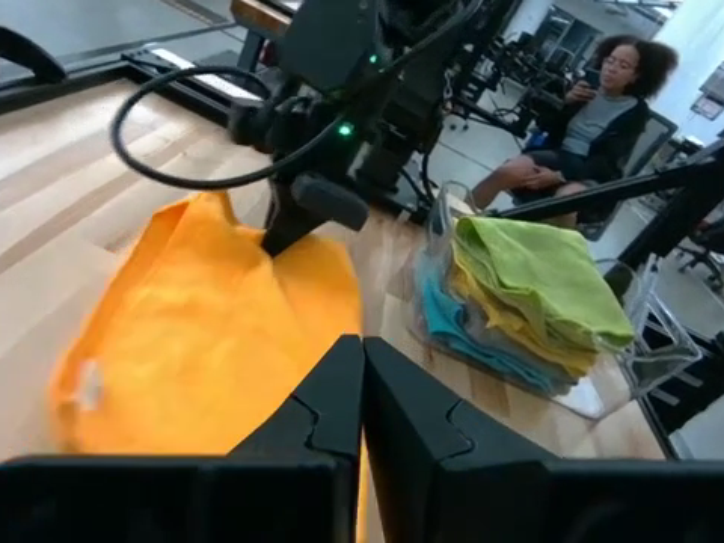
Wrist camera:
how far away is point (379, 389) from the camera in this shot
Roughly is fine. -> Its depth is about 82 millimetres.
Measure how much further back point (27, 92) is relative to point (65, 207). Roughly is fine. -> Estimated 82 millimetres.
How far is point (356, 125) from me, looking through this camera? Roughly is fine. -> I'd say 367 millimetres.
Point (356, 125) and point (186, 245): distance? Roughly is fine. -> Around 161 millimetres, point to point.
